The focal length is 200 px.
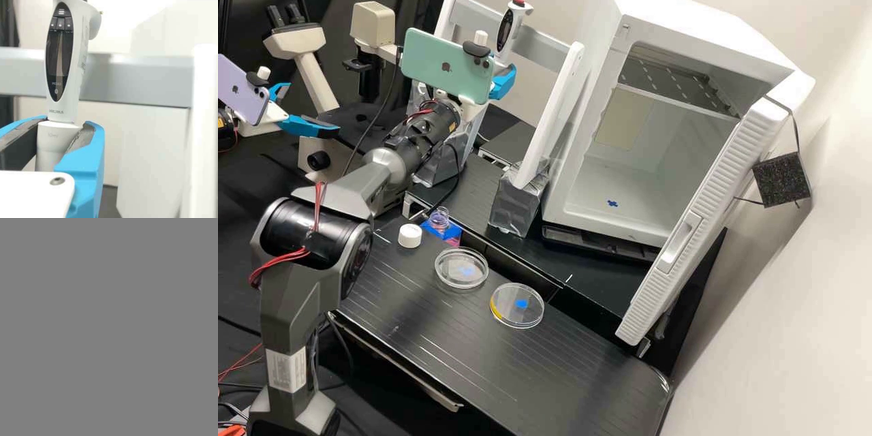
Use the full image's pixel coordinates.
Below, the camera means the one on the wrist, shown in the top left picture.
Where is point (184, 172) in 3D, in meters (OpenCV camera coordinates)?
(0.069, 0.058, 0.177)

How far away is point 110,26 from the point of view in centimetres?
96.0

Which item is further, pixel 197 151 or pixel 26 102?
pixel 26 102

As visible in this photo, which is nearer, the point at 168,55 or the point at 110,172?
the point at 168,55

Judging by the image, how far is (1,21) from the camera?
0.998 meters

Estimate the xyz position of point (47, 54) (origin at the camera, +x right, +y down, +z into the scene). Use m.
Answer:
(-0.035, -0.031, 0.116)

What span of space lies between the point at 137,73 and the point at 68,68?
8.7 cm

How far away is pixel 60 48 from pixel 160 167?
0.841 ft

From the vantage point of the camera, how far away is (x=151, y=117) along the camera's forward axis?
342 mm

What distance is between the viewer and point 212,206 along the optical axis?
0.157 metres

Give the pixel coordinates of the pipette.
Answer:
(80, 54)

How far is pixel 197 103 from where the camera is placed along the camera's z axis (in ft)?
0.558

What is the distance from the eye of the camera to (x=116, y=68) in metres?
0.191

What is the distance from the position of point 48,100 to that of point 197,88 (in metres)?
0.126

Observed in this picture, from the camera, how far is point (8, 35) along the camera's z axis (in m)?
1.027

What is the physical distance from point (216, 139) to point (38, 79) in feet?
0.581

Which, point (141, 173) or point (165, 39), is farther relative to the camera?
point (141, 173)

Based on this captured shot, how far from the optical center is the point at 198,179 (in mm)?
161
